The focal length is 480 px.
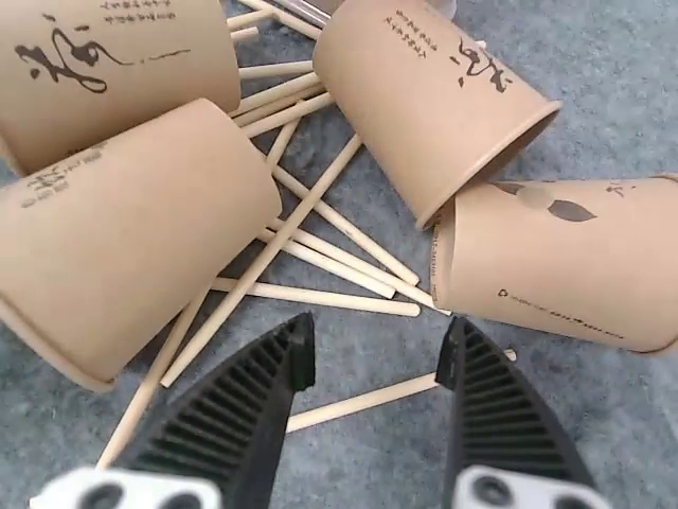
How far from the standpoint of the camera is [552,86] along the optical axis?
27.4 cm

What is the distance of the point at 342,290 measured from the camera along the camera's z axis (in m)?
0.212

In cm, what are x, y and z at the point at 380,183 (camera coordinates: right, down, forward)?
(1.5, -3.5, 23.3)

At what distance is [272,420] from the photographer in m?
0.101

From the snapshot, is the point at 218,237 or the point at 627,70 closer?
the point at 218,237

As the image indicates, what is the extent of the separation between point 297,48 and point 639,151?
0.197 meters

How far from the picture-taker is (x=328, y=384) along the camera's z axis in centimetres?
19.7

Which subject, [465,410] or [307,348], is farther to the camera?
[307,348]

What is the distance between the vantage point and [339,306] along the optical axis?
20.8cm

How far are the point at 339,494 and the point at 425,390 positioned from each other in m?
0.053

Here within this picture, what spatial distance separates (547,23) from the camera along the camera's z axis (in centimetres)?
29.3

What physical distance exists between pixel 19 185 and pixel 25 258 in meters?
0.029

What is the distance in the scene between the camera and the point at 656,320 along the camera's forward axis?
172mm

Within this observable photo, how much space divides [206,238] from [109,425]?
3.30 inches

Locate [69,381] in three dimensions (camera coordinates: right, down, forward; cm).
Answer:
(-10.6, 4.8, 18.3)

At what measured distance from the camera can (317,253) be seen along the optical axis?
0.210m

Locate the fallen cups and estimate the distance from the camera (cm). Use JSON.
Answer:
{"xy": [118, 244], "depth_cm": 14.1}

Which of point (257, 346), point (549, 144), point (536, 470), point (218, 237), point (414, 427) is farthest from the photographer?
point (549, 144)
